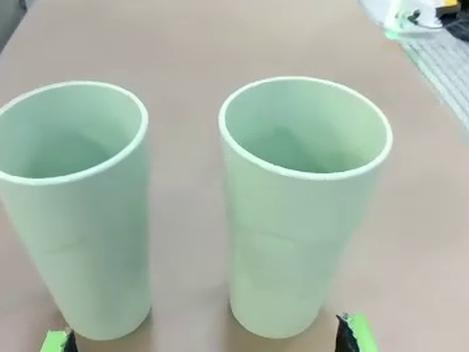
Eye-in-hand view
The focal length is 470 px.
* **the cup located at 306,144 width, estimated:** 73 mm.
